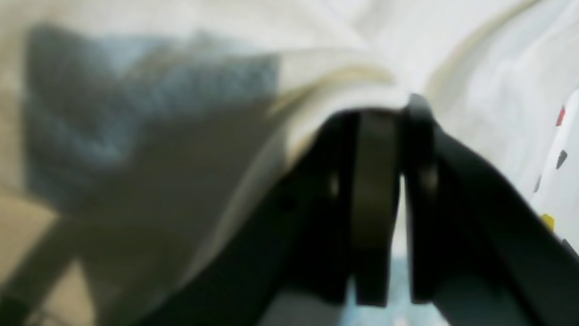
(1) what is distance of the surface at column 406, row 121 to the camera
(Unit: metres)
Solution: 0.097 m
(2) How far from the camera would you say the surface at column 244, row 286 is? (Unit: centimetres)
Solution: 6.9 cm
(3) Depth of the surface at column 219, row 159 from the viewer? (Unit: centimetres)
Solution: 12.1 cm
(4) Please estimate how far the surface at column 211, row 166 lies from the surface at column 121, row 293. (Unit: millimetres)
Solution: 34 mm
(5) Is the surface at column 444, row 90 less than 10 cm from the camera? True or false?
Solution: False
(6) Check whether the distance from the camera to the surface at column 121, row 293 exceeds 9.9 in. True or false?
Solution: False
